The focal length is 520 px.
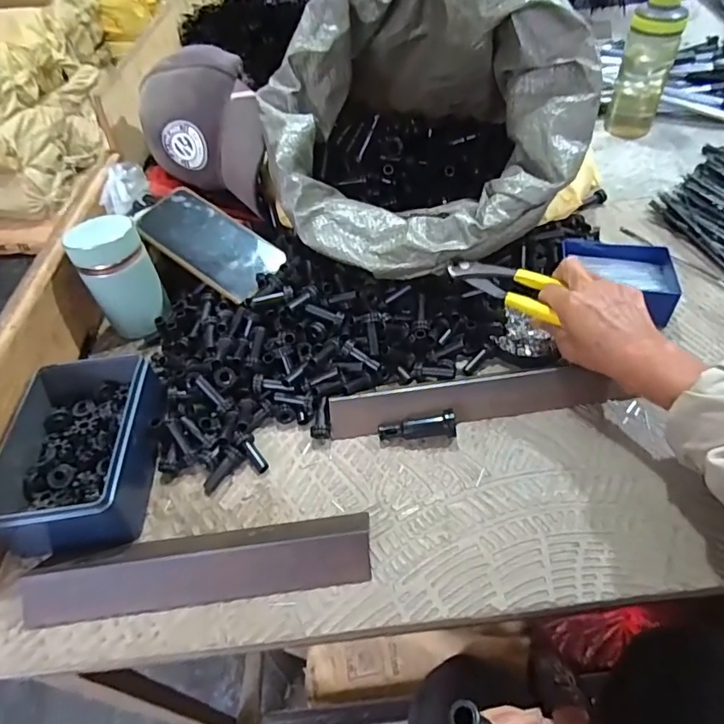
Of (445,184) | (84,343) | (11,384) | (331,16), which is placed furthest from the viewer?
(445,184)

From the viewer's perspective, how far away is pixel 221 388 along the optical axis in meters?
0.471

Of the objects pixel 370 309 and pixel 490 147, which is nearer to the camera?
pixel 370 309

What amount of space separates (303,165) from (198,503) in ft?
1.101

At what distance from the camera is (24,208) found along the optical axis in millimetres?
2084

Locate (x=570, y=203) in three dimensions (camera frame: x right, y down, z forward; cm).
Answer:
(23.3, -17.8, 55.5)

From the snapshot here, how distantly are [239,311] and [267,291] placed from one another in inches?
1.36

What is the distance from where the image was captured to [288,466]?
44.7 centimetres

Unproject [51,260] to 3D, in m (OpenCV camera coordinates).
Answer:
(-0.298, -0.099, 0.510)

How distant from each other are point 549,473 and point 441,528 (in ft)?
0.329

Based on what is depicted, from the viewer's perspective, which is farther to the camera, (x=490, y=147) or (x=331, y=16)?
(x=490, y=147)

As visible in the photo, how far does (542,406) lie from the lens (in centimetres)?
45.4

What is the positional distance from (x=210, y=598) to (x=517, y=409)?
0.934 feet

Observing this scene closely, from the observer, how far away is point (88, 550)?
1.361ft

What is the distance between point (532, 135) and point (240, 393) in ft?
1.206

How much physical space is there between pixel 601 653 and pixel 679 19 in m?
1.019

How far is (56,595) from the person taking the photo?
1.251 ft

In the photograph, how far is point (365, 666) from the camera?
966 mm

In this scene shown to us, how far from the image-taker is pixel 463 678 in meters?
0.509

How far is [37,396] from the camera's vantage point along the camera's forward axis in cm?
46.6

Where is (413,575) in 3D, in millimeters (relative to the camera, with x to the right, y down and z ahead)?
(37, 152, 377)

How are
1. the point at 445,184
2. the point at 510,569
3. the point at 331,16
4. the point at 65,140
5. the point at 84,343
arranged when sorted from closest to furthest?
the point at 510,569
the point at 331,16
the point at 84,343
the point at 445,184
the point at 65,140

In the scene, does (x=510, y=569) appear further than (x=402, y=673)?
No
